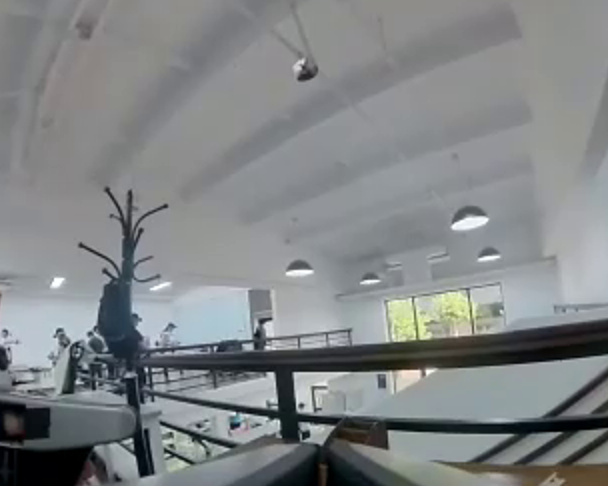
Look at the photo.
Query: Distance of the spot at column 443, row 441 from camera < 85 centimeters? (Y/N)
Result: N
Query: Is the camera closer to the spot at column 341, row 189 than to the spot at column 483, row 151? (Y/N)
Result: N
Query: When you look at this photo, can you tell me which of the two, the spot at column 205, row 161 or the spot at column 459, row 219, is positioned farther away from the camera that took it?
Result: spot at column 205, row 161
Query: Give the depth of the spot at column 315, row 131 relative to the camera. (in centimetres) Just the number.
Result: 422
Query: depth from camera for the spot at column 259, row 133
(in centimetres) Just the number.
Result: 430
Query: For the log: distance between the spot at column 259, row 133 and the spot at column 341, row 189? (in centimetres) Just the number.
Result: 182
